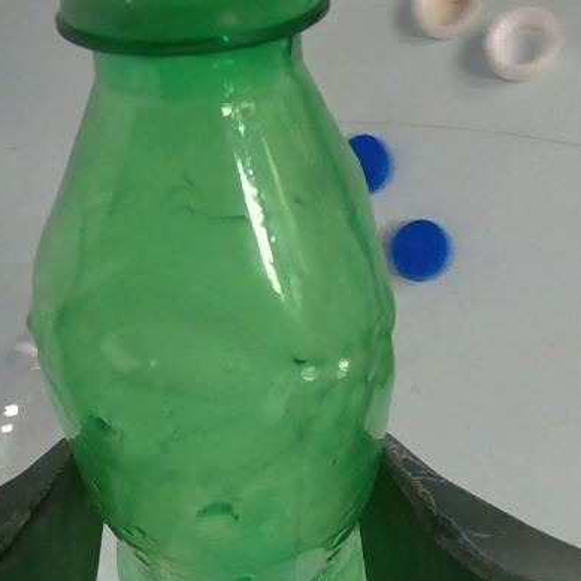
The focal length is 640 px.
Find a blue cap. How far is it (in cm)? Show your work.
Position in the image: (421, 250)
Edge pixels: (389, 250), (451, 250)
Span in the image = 451 - 389 = 62 px
Real span ≈ 3.1 cm
Depth = focal length · real span / span in the image = 640 · 3.1 / 62 = 32.0 cm
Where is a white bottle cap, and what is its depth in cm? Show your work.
Position in the image: (522, 36)
Edge pixels: (486, 44), (559, 44)
Span in the image = 559 - 486 = 73 px
Real span ≈ 3.4 cm
Depth = focal length · real span / span in the image = 640 · 3.4 / 73 = 29.8 cm
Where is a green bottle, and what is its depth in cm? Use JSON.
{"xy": [209, 320], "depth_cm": 8.3}
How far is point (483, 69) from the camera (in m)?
0.327
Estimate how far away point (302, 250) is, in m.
0.083
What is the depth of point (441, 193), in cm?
32.9
